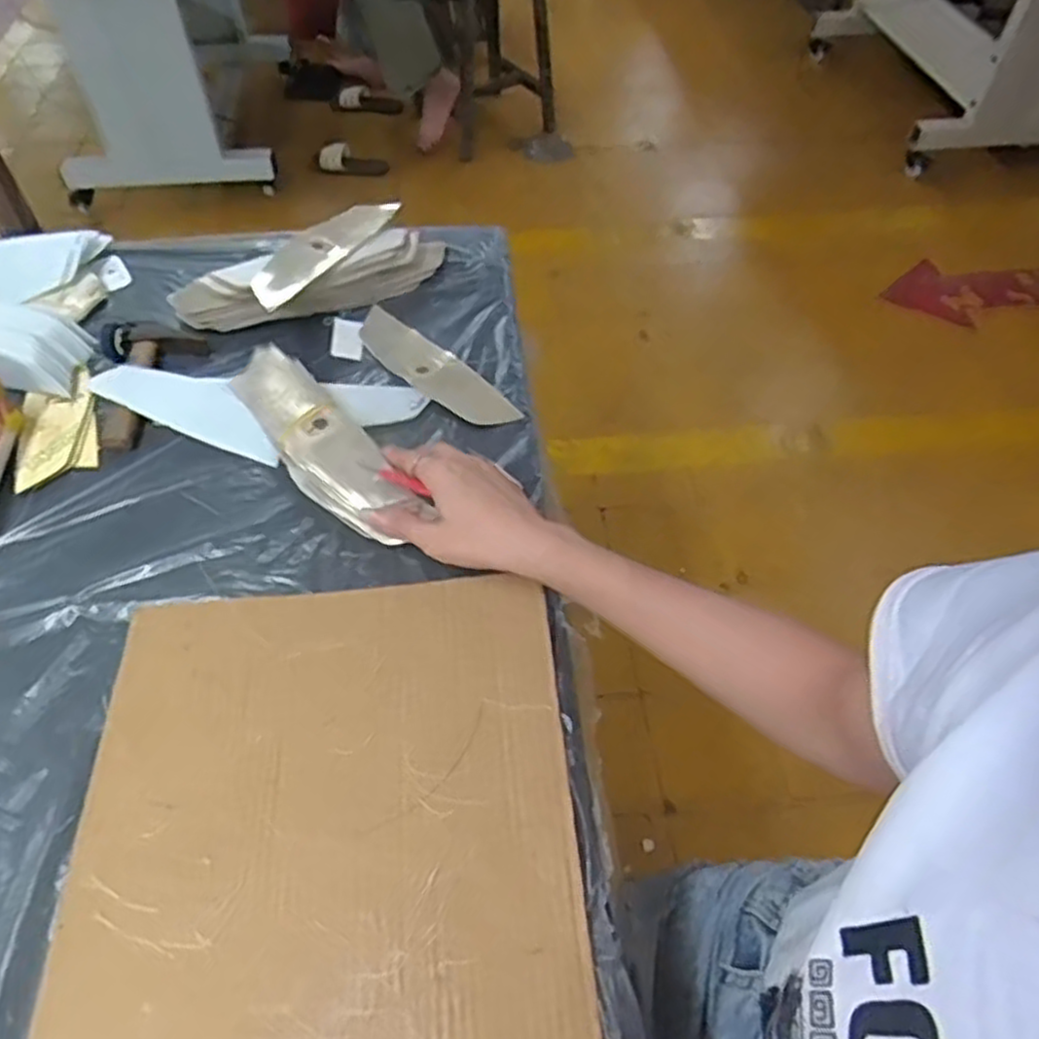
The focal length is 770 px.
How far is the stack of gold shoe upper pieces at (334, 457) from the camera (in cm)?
59.4
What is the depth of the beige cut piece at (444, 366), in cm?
68.2
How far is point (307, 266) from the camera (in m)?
0.698
